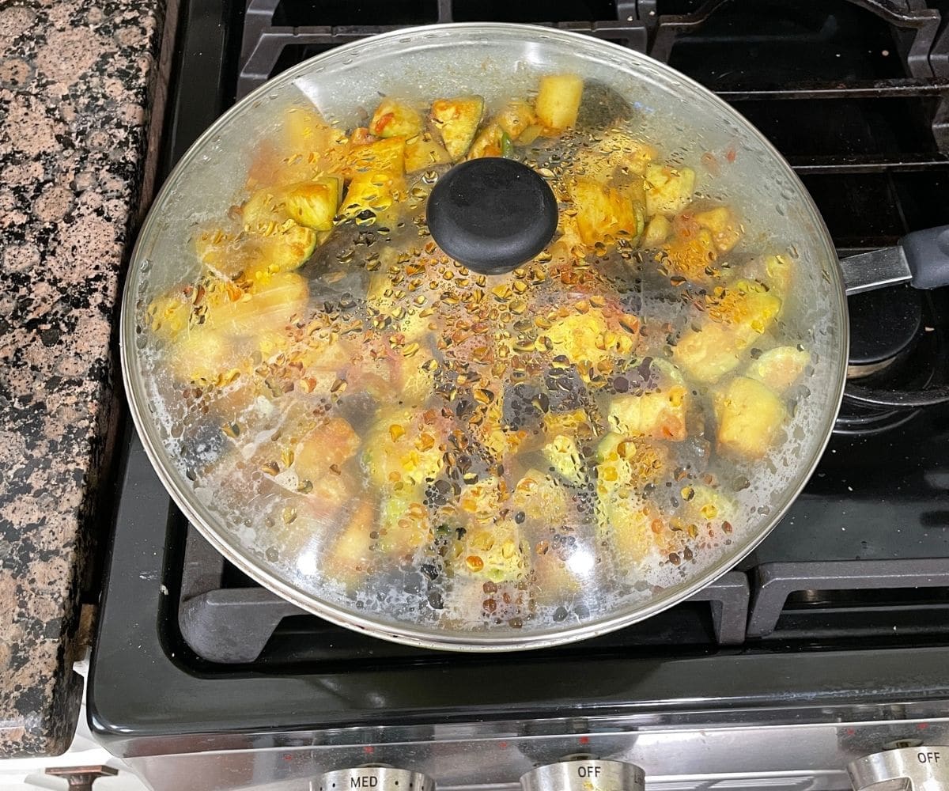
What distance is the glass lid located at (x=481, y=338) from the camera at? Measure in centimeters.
about 57.0 cm

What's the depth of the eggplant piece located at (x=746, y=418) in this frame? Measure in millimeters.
about 585 mm

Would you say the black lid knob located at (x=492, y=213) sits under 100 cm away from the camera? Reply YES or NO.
YES

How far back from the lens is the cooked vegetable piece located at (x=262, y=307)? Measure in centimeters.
about 58.2 cm

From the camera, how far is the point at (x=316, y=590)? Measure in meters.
about 0.562 m

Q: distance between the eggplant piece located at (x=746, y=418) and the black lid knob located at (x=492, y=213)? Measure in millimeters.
about 145 mm

